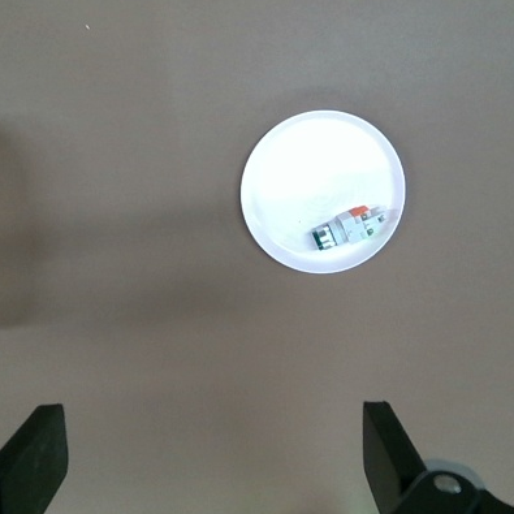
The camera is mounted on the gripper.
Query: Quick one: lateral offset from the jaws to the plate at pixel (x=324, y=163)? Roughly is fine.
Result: 103 millimetres right
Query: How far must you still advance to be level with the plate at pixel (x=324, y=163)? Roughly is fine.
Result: 425 millimetres
